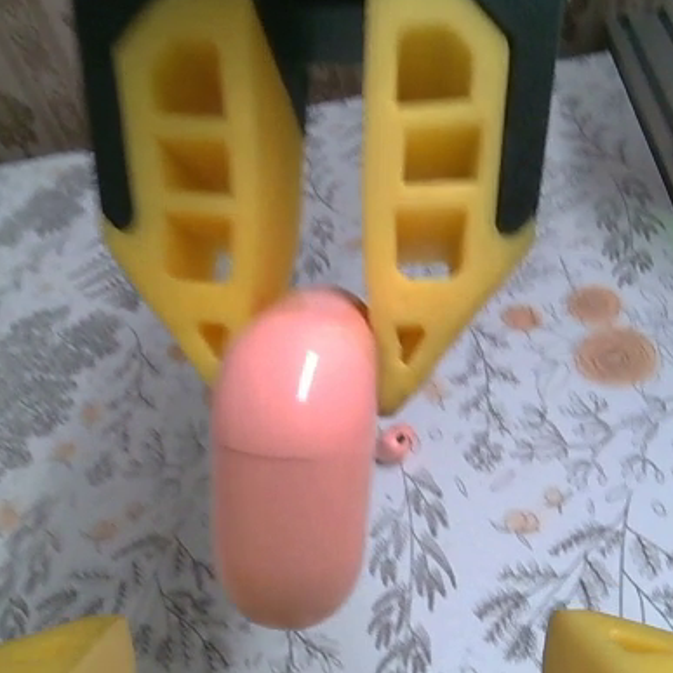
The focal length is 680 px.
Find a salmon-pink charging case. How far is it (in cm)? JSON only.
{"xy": [294, 402], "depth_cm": 8.0}
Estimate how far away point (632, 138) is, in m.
0.460
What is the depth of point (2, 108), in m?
0.727
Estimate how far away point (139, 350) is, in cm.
43.3
